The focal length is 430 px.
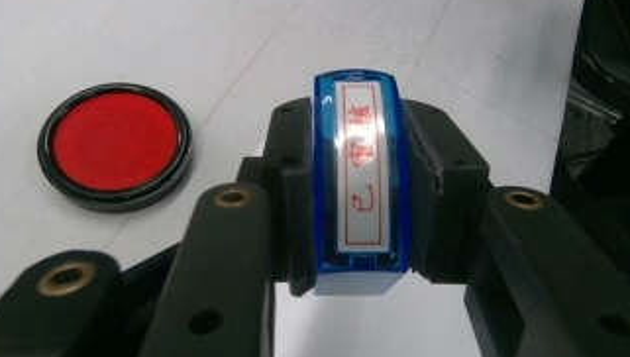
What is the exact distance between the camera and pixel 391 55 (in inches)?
11.29

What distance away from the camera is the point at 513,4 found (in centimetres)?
33.8

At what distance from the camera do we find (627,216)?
28.9 centimetres

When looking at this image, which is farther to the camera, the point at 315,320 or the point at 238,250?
the point at 315,320

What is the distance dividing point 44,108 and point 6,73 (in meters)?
0.031

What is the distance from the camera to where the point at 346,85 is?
4.26 inches

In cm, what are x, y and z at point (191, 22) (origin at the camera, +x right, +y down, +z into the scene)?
(-7.7, -9.7, 26.6)

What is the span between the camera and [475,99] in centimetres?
28.3

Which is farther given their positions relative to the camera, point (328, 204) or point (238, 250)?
point (328, 204)

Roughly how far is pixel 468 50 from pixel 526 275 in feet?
0.905

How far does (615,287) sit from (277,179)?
0.195ft

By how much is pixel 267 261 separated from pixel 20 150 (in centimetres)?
19.9

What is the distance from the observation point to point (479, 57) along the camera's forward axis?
303mm

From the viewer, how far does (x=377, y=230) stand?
0.325 feet

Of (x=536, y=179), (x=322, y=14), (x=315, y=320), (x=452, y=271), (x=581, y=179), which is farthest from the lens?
(x=581, y=179)

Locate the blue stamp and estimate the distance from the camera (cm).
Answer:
[358,189], 9.9 cm

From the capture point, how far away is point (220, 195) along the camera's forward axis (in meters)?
0.081

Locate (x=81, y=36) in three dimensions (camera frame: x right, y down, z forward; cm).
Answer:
(-13.4, -8.2, 24.6)
